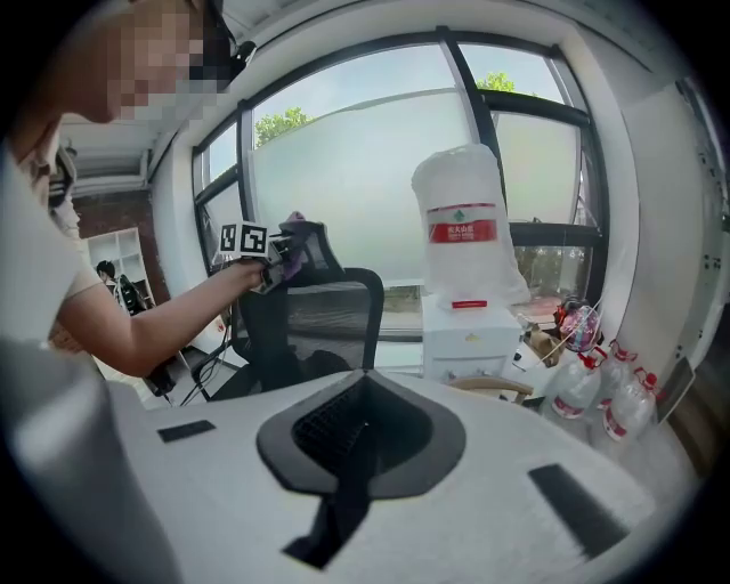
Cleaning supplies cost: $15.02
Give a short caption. Person reaching toward an office chair
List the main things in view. Person, mesh chair, windows, wrapped white item, plastic jugs
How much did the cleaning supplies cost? $15.02
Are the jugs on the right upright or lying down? Upright
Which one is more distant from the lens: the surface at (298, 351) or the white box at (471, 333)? The surface at (298, 351).
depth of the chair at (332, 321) 48.2 cm.
